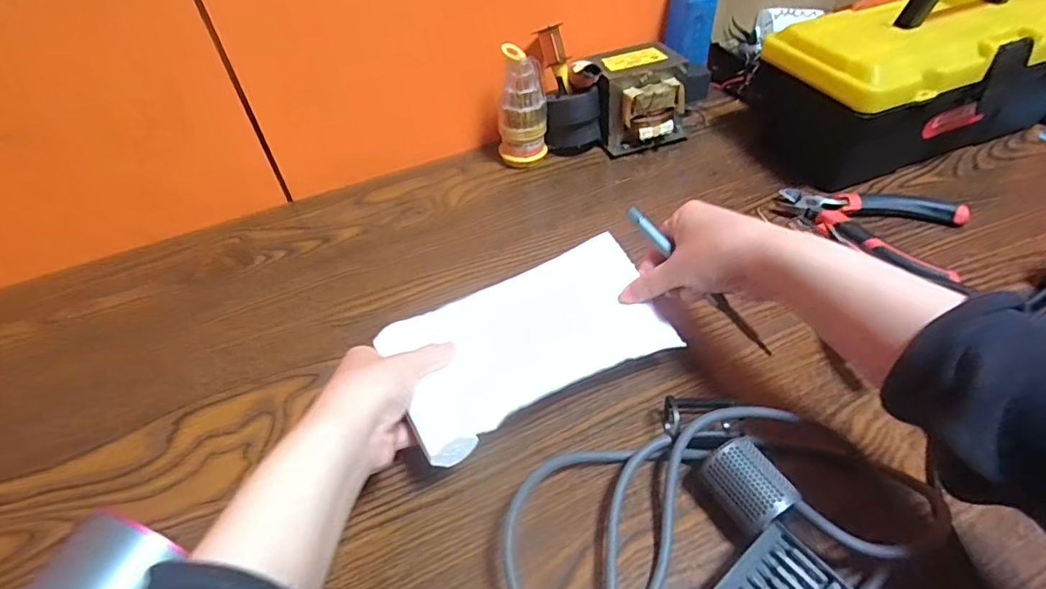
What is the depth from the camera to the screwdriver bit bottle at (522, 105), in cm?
55.3
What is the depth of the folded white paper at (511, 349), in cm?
36.8
